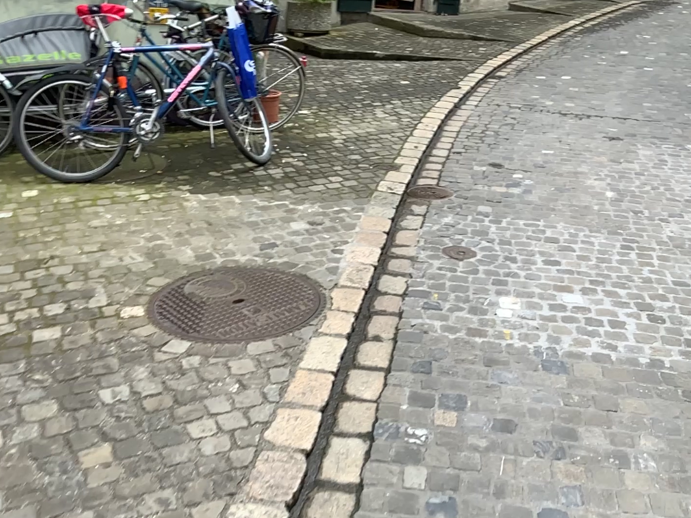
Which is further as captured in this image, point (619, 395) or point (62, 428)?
point (619, 395)

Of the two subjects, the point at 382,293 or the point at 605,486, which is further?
the point at 382,293

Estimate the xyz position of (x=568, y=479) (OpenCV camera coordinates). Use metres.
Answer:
(0.68, 0.67, 2.34)

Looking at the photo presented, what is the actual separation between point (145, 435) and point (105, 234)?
5.85ft

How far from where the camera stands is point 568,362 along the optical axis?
9.76ft

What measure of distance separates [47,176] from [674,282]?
11.9ft

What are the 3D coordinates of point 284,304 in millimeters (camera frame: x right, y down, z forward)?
(-255, 190, 3280)

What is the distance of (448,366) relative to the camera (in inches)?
116

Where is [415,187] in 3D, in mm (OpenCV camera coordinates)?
(440, -447, 4849)

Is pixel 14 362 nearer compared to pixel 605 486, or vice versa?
pixel 605 486

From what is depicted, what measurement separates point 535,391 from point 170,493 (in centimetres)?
132

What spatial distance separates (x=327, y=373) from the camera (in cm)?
279

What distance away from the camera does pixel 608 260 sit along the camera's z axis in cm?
391

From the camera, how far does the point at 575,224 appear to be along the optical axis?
4.39 m

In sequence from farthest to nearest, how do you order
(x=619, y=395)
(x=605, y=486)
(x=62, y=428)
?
(x=619, y=395), (x=62, y=428), (x=605, y=486)

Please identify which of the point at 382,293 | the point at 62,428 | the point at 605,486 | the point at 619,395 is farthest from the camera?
the point at 382,293

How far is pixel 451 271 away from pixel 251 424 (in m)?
1.56

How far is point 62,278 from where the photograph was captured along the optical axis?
3.51m

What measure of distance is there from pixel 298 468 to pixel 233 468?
7.5 inches

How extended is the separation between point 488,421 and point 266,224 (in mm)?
1931

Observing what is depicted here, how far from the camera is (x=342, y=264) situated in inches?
145

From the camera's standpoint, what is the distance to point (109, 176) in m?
4.85

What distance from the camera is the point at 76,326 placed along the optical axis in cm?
311
